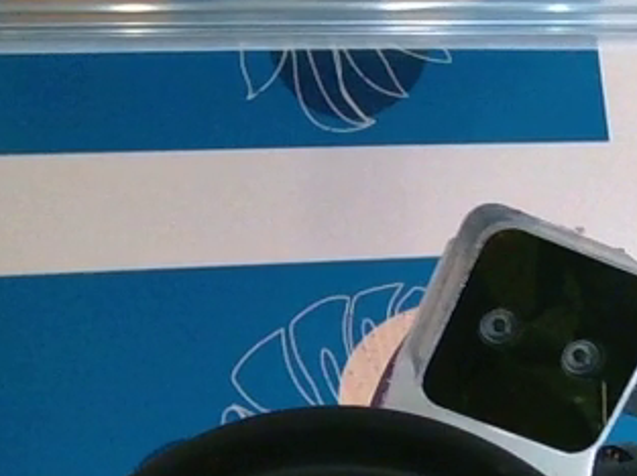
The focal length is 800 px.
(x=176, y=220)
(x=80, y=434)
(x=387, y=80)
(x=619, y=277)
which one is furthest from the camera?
(x=387, y=80)

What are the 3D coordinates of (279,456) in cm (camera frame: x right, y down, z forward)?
(-0.5, 2.8, 9.9)

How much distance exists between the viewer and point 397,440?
0.098m

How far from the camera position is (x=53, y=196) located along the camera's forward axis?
0.720 meters

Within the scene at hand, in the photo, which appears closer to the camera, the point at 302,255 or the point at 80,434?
the point at 80,434

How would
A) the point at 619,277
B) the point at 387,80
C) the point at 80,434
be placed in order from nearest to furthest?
1. the point at 619,277
2. the point at 80,434
3. the point at 387,80

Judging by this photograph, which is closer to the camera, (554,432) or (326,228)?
(554,432)

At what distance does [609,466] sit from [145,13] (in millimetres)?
631

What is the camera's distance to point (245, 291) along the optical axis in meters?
0.721

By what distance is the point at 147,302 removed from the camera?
0.706 m

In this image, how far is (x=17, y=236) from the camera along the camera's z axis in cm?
70.5

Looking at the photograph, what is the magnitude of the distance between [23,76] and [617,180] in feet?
1.889

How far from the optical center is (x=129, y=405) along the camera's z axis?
0.678 m

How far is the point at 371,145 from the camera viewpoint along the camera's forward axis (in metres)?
0.776

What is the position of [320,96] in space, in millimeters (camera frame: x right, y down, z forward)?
(2, -134, 782)

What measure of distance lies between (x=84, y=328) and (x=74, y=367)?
0.035 m

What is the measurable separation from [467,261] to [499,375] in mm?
25

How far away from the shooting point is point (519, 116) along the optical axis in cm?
80.3

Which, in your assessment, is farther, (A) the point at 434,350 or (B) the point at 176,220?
(B) the point at 176,220

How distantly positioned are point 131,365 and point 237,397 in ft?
0.314

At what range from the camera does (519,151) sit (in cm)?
79.4

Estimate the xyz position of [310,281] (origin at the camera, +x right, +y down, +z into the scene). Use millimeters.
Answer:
(-7, 41, 732)

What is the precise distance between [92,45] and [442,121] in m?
0.338
